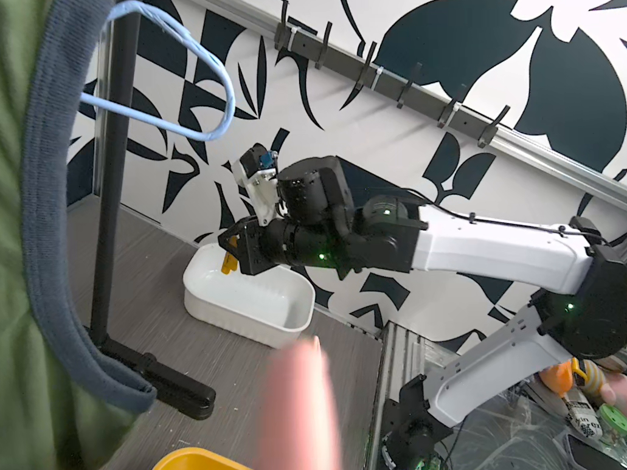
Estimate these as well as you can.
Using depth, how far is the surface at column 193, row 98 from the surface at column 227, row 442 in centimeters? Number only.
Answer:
59.0
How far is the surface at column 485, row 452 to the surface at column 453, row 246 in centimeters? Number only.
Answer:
49.5
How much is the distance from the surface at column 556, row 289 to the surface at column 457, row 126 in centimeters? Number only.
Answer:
33.2
